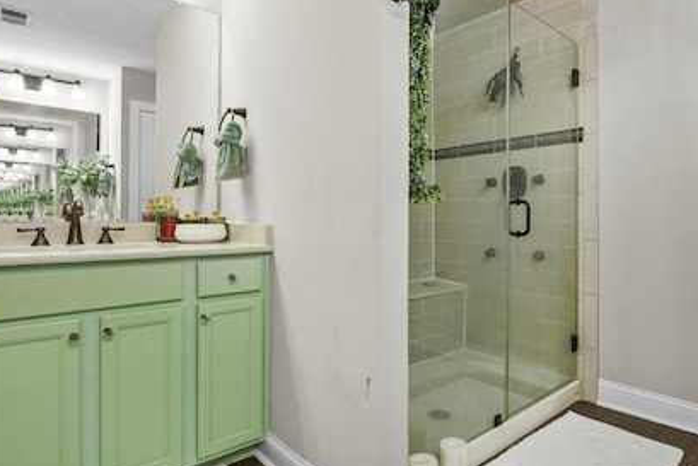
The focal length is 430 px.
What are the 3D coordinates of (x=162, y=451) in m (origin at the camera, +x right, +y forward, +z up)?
(-0.67, 1.69, -0.79)

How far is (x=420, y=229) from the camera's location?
2027mm

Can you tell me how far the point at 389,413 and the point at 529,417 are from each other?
44.3 inches

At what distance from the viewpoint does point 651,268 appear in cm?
223

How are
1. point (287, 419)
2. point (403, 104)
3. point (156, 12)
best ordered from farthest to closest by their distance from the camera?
point (156, 12) > point (287, 419) > point (403, 104)

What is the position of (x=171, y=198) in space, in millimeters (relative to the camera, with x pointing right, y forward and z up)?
(-878, 2259, 179)

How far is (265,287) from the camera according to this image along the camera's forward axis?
1.93 meters

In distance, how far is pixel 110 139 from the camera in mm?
2123

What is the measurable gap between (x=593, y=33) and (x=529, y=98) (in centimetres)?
58

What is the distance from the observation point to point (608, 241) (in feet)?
7.87

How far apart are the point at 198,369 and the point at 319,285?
584 mm

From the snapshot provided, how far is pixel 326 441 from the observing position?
1625 millimetres

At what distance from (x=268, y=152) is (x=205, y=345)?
84 centimetres

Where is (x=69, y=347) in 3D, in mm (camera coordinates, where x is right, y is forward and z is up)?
(-888, 1497, -361)

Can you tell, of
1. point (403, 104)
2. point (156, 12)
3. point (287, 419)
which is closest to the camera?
point (403, 104)

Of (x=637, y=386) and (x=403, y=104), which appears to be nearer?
(x=403, y=104)

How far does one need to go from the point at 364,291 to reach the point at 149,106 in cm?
152

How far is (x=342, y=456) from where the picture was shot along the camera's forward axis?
5.09 ft

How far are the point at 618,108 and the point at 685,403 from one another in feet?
5.27

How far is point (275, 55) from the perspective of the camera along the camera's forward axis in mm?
1867

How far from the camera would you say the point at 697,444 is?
6.42 ft
